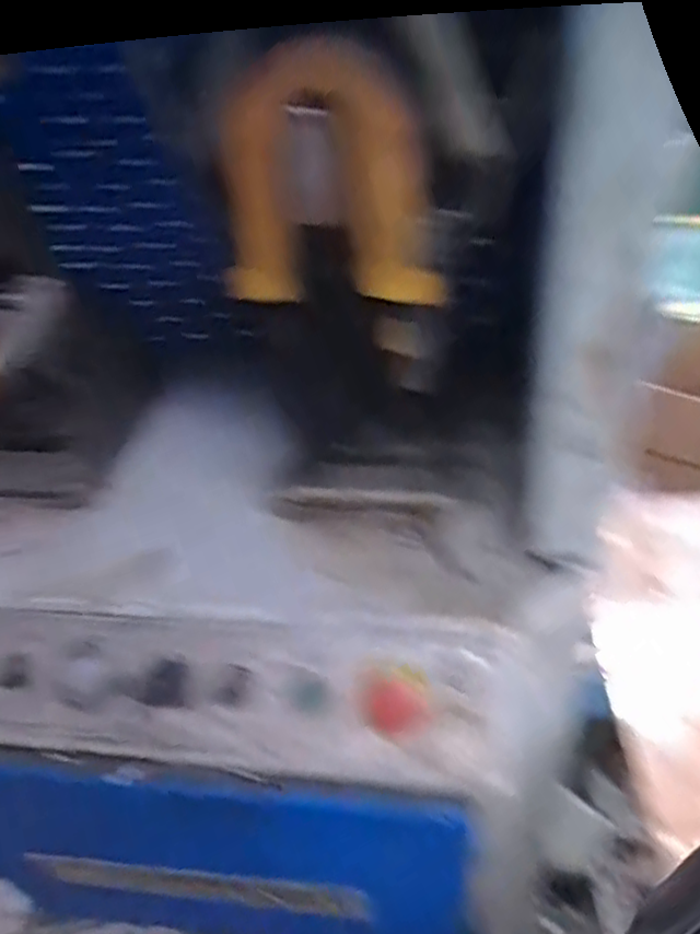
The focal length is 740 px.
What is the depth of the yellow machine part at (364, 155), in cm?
52.8
